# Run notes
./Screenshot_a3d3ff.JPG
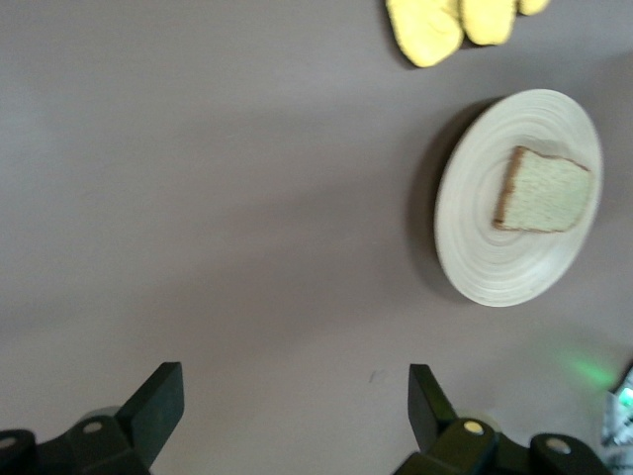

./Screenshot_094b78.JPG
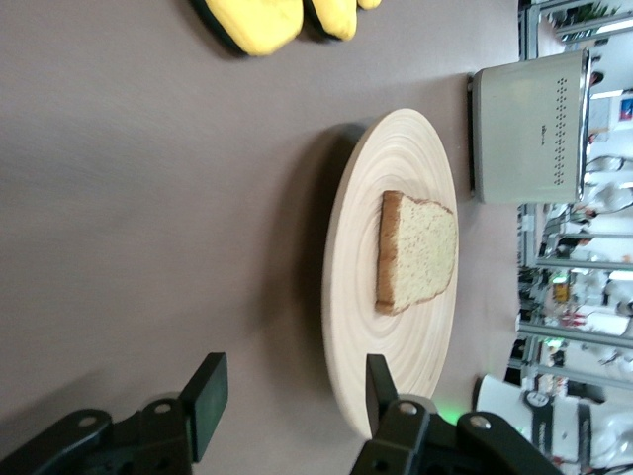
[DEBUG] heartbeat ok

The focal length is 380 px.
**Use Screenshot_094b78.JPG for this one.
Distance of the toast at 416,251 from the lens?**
It's about 389 millimetres away.

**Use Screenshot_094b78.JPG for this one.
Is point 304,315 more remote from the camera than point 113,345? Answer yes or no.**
Yes.

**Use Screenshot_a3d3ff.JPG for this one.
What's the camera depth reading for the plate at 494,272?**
It's 568 millimetres away.

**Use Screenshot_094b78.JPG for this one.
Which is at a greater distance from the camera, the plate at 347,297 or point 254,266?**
The plate at 347,297, by depth.

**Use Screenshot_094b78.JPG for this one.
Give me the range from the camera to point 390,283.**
Its depth is about 359 millimetres.

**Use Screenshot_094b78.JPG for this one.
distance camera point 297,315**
Looks like 288 millimetres.

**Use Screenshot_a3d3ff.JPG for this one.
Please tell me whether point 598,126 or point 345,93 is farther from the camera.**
Point 598,126 lies farther out.

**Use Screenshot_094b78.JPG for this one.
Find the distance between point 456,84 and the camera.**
626 millimetres.

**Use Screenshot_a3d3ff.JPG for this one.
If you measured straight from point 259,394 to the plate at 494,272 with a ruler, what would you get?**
~376 millimetres

